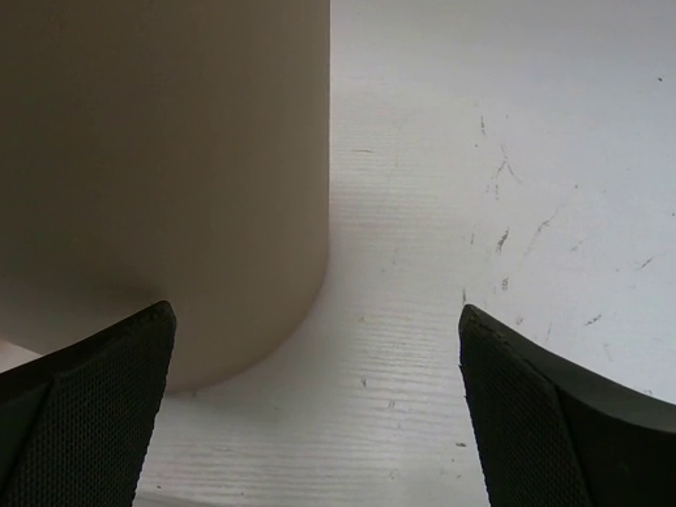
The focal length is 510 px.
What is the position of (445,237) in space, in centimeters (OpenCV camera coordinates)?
(5.9, -0.9, 27.9)

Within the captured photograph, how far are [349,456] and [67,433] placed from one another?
0.158 meters

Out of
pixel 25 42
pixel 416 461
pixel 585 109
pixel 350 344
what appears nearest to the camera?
pixel 25 42

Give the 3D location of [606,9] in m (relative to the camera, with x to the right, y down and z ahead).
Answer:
(0.191, -0.173, 0.362)

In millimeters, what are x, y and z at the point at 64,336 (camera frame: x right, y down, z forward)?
(-84, 25, 155)

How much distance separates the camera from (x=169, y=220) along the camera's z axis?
12.2cm

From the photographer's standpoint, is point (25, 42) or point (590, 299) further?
point (590, 299)

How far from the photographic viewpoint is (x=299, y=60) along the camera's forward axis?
0.420 feet

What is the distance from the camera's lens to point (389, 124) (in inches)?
12.53

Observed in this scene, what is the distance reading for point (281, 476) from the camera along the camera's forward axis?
0.737 feet

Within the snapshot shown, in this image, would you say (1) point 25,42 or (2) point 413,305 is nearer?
(1) point 25,42

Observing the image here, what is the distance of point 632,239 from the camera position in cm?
27.4

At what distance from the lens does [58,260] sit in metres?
0.115

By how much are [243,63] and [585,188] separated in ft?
0.801

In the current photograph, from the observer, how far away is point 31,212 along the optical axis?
0.324 ft

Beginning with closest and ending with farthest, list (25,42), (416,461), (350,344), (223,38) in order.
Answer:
(25,42), (223,38), (416,461), (350,344)

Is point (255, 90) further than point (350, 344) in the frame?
No

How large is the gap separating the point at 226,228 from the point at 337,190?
6.33 inches

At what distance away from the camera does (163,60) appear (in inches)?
3.55

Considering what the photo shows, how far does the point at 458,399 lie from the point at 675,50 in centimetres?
28.5

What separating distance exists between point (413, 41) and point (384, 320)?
0.675 feet

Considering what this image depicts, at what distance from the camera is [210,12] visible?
9.2cm
